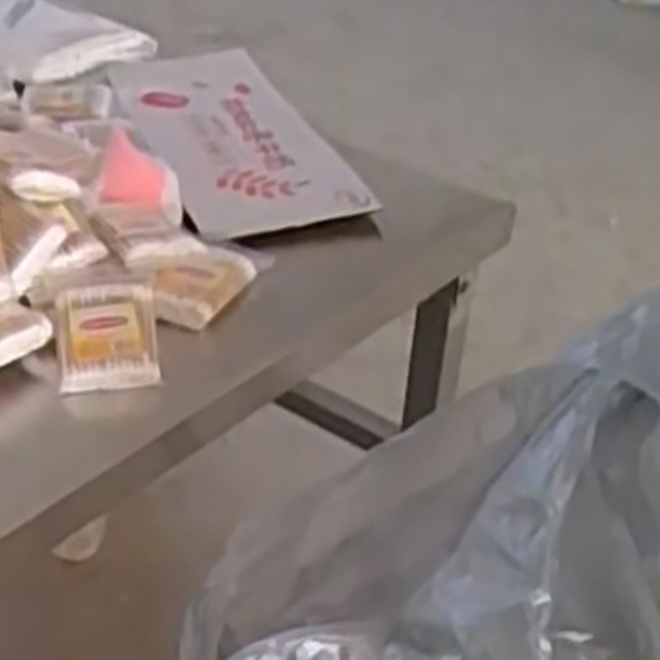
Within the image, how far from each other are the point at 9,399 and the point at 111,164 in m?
0.240

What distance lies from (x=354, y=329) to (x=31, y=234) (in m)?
0.214

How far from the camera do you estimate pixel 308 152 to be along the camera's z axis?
946 millimetres

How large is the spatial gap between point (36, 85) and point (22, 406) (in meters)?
0.438

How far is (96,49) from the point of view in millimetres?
1112

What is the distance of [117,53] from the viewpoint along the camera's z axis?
1.125 m

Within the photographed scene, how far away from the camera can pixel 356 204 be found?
86.8cm

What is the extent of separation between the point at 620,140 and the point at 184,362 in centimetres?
137.1

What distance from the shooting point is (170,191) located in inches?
33.66

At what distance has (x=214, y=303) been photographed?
2.438 feet

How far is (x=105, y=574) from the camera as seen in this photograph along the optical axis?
1.196m

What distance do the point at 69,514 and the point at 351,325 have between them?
0.823ft

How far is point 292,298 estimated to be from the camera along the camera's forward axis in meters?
0.783

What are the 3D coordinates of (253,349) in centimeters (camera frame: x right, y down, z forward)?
(-4.7, 1.2, 72.6)

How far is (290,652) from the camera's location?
1.499 ft

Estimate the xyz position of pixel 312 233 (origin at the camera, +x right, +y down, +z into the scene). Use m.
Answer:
(-0.014, -0.067, 0.857)

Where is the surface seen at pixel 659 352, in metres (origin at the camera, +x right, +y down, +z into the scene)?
(0.134, 0.011, 0.511)

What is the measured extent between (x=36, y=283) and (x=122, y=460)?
0.153 m
